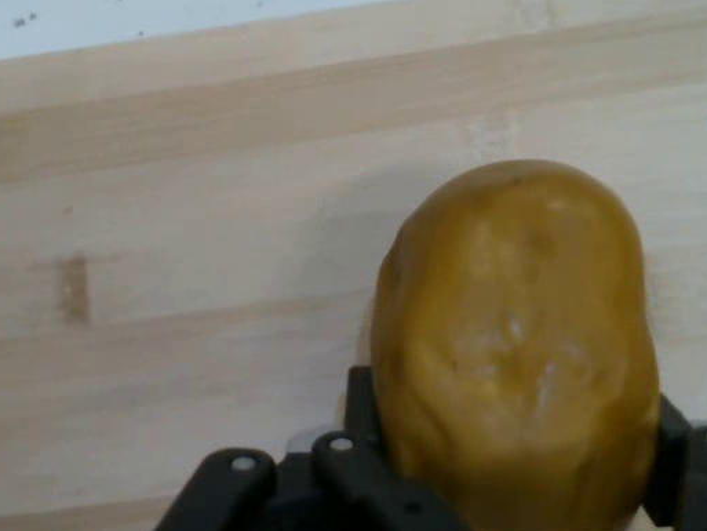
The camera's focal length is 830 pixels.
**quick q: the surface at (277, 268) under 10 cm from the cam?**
no

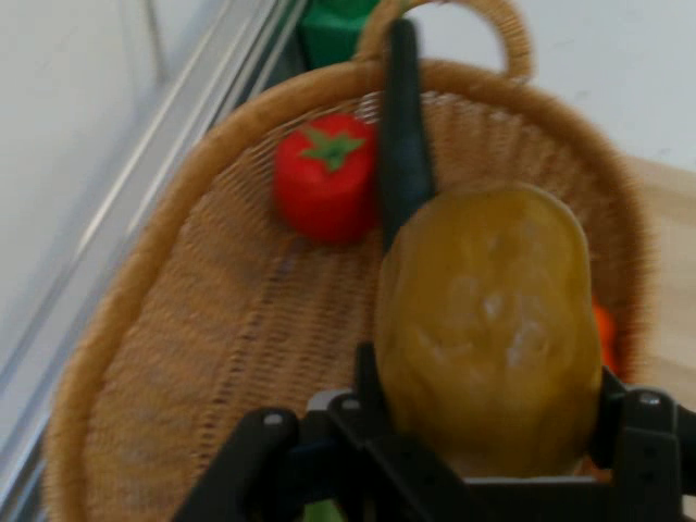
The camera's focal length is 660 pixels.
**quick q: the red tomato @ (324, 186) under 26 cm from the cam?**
no

